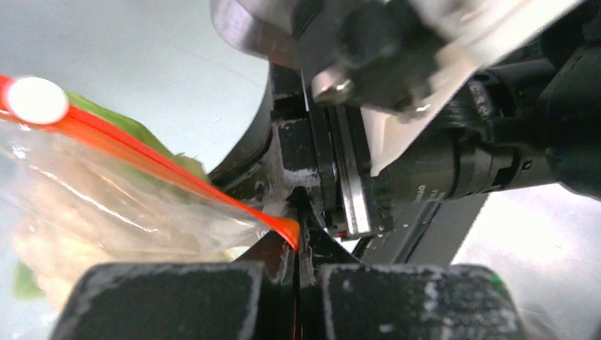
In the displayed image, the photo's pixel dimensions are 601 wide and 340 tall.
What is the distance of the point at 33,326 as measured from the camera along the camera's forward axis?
368mm

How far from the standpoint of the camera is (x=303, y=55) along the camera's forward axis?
56 mm

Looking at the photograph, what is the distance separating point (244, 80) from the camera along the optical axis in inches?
15.38

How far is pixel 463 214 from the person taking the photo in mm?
429

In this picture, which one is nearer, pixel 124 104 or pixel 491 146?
pixel 491 146

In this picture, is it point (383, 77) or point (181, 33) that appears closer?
point (383, 77)

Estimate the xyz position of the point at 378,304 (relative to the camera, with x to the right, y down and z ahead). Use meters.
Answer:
(0.008, 0.014, 0.032)

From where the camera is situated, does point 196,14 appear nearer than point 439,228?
Yes

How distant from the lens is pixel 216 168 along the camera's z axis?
0.550ft

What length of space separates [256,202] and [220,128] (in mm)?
271

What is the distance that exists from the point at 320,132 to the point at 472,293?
0.226 feet

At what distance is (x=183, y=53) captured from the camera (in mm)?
381

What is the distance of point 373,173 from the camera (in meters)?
0.095

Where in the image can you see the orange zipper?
[142,151]

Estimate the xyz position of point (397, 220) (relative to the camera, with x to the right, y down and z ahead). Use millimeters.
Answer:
(131, 69, 420)

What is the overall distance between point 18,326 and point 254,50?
0.496 meters

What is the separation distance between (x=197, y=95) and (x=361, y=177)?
0.341m

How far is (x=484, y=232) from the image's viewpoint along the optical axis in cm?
43.6
